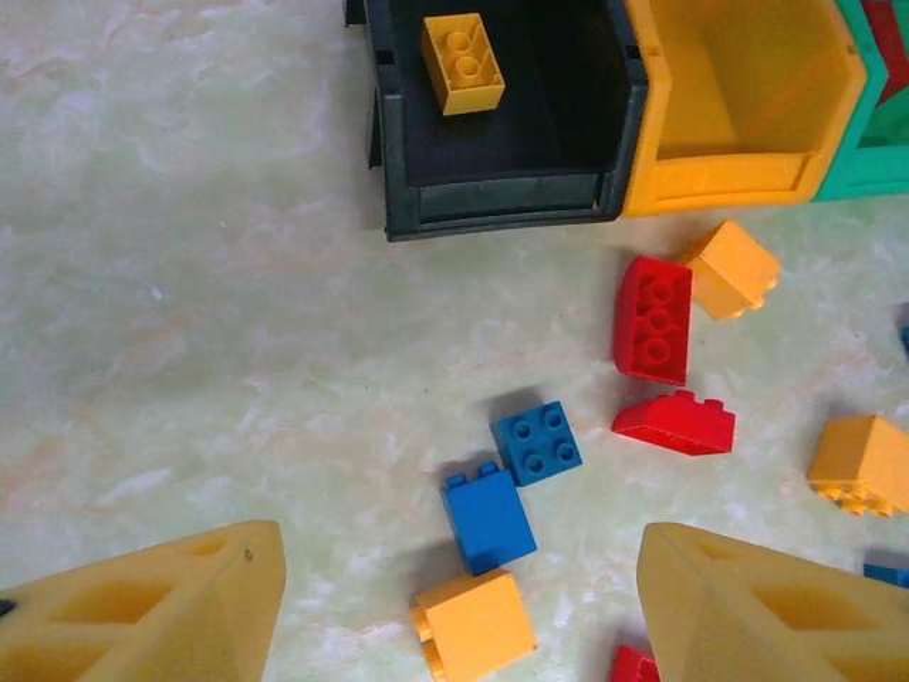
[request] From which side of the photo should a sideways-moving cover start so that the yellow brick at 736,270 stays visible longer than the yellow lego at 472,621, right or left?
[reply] left
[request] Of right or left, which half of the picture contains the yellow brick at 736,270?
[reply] right
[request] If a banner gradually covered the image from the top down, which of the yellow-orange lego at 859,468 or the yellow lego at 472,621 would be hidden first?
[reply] the yellow-orange lego
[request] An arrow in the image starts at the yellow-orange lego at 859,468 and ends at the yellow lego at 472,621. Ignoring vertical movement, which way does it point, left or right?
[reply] left
